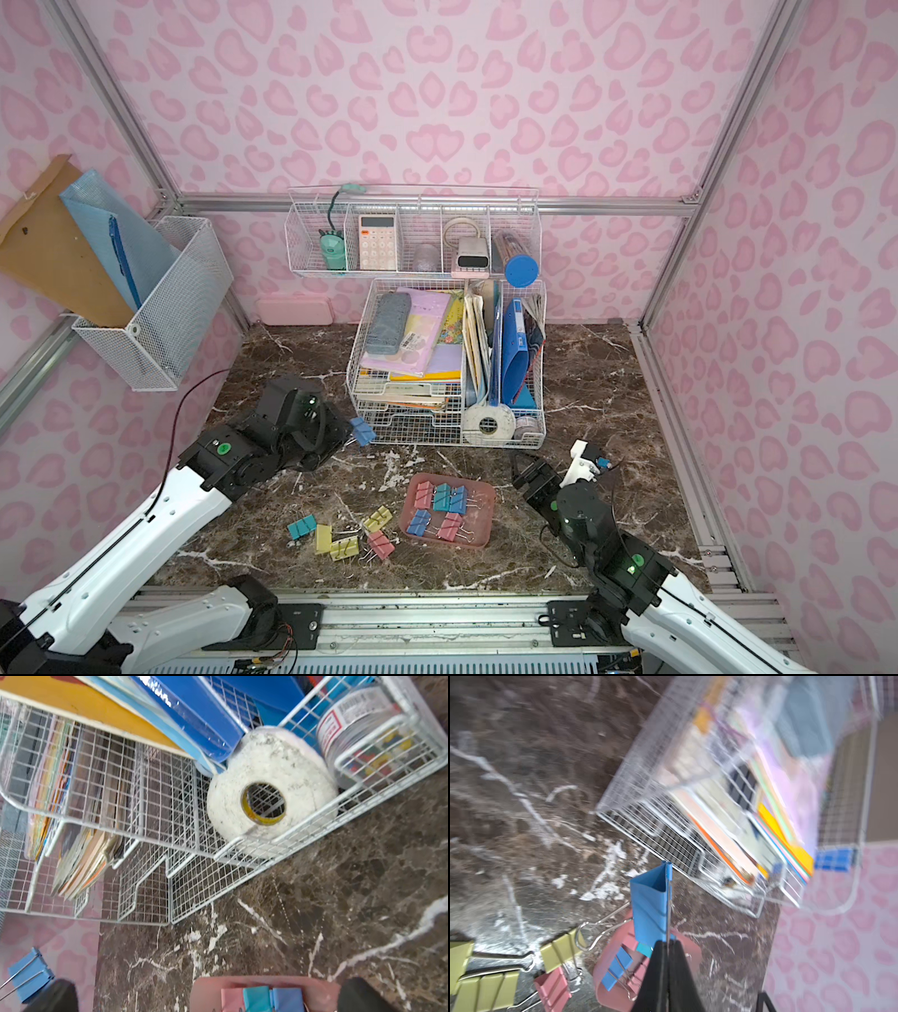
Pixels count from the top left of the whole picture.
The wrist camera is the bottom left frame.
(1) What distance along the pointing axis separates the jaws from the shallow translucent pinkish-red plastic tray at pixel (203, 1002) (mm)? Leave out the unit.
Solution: 147
